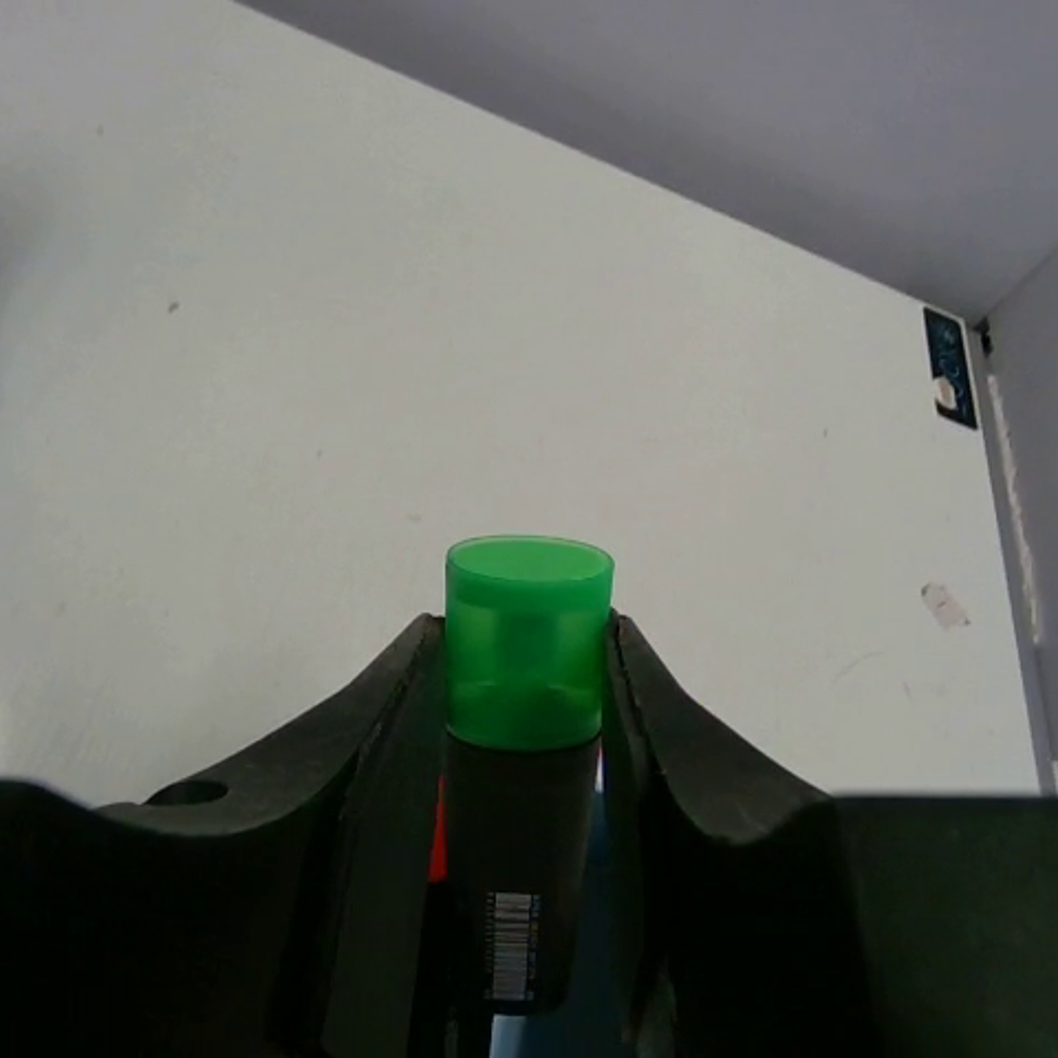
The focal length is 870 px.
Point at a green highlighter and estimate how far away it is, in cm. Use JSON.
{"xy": [525, 596], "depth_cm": 12.8}
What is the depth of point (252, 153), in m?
0.472
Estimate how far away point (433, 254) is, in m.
0.484
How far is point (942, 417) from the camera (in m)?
0.584
